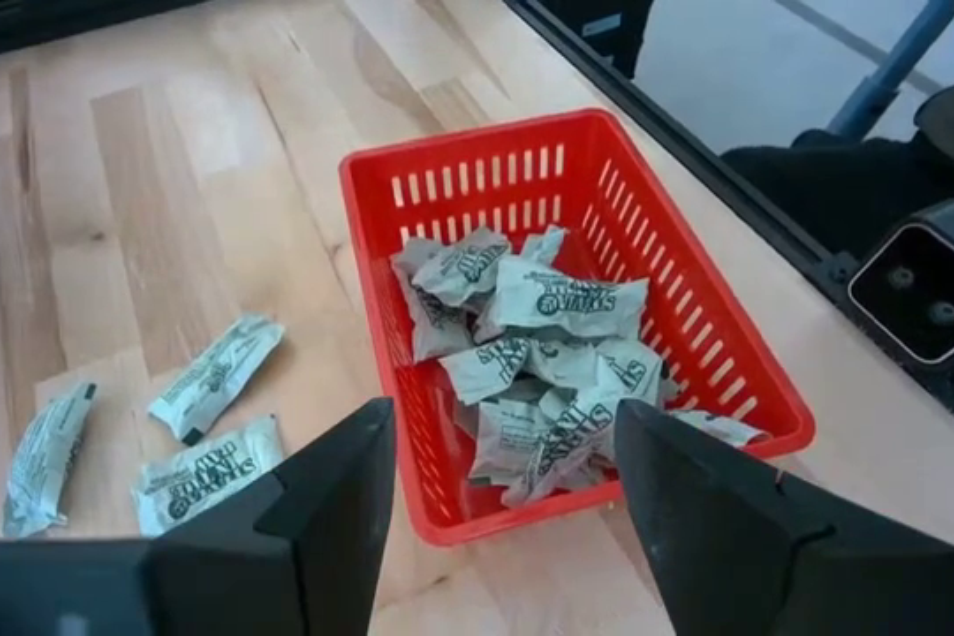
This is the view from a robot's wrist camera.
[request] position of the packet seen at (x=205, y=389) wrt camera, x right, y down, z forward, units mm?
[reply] -96, 26, 220
